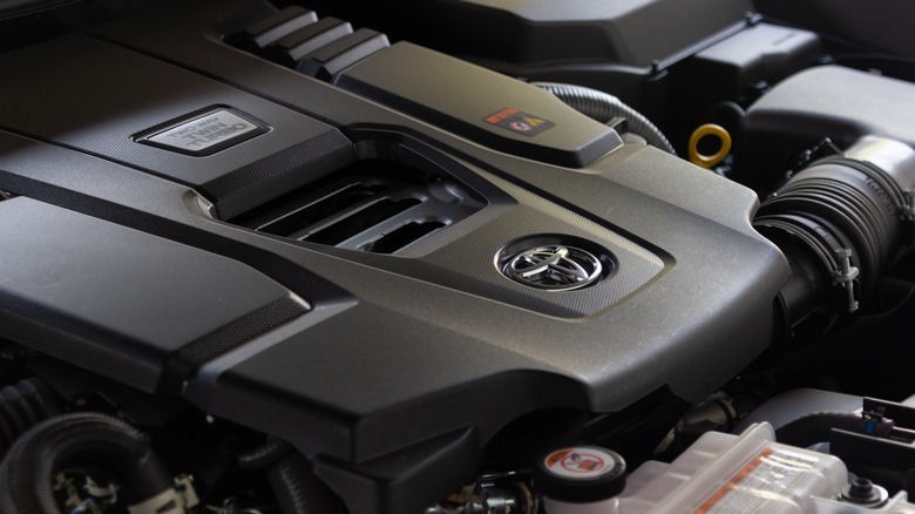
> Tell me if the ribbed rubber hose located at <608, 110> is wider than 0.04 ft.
Yes.
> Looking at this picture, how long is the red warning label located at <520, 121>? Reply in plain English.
Estimated 0.2 ft.
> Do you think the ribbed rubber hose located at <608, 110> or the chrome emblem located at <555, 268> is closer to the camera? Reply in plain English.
The chrome emblem is closer.
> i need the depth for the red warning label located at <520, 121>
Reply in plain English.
That's 5.9 ft.
